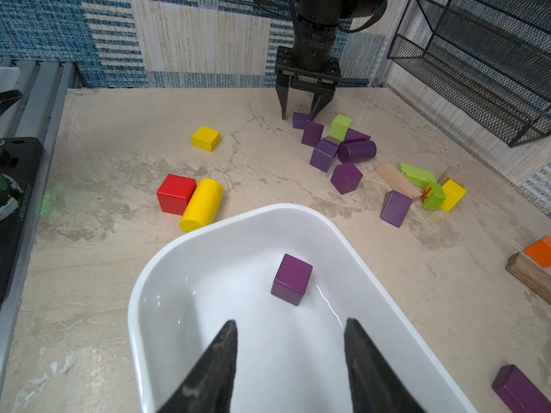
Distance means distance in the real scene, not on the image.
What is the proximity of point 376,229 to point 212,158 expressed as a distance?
245mm

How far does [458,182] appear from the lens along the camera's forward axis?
345mm

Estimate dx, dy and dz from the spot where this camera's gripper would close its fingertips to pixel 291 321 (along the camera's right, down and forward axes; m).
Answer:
(0.008, 0.049, 0.120)

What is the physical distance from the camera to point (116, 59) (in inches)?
17.90

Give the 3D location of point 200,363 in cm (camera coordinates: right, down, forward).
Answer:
(-2.3, 4.5, 7.3)

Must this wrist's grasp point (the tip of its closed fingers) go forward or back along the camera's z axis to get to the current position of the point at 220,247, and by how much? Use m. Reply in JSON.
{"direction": "forward", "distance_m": 0.112}

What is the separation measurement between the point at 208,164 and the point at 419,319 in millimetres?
310

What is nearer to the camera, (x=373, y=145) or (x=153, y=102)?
(x=373, y=145)

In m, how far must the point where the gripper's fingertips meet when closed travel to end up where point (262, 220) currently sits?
0.125

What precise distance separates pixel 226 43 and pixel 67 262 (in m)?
0.463

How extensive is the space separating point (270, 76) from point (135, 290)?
0.554 m

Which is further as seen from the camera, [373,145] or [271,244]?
[373,145]

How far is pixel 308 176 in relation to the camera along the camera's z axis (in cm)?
34.7

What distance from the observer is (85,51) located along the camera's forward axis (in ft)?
1.423

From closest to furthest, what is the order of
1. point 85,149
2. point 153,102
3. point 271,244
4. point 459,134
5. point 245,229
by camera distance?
1. point 245,229
2. point 271,244
3. point 85,149
4. point 153,102
5. point 459,134

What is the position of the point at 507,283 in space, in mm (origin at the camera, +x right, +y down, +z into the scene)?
(299, 92, 278)

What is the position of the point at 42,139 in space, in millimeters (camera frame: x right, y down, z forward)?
(-295, -80, 317)

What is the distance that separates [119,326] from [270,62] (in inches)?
21.77

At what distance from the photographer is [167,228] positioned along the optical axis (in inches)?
10.26

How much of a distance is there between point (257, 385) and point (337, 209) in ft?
0.676

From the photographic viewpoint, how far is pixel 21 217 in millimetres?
245

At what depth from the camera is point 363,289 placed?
0.189m

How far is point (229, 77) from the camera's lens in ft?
1.789

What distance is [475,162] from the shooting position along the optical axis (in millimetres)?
453

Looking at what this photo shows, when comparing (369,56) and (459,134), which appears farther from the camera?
(369,56)

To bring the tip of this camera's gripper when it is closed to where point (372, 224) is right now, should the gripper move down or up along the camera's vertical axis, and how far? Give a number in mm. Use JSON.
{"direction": "up", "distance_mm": 27}

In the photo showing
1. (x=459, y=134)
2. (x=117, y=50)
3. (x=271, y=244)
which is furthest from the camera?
(x=459, y=134)
